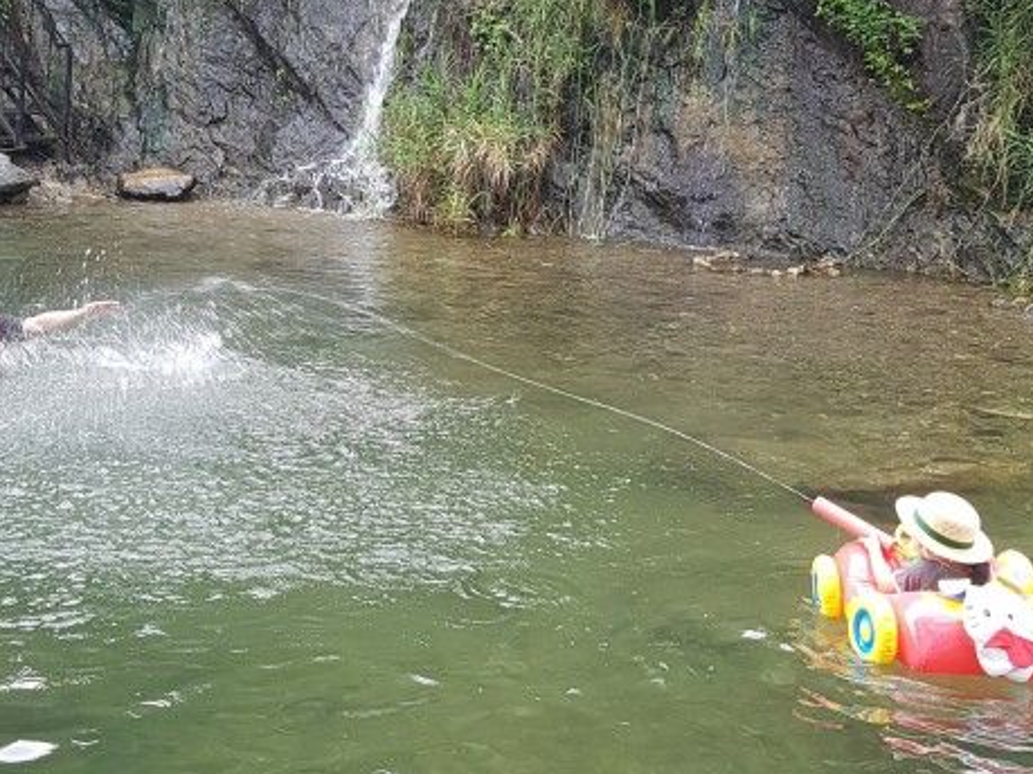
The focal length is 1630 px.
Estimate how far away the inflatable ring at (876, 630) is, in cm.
542.2
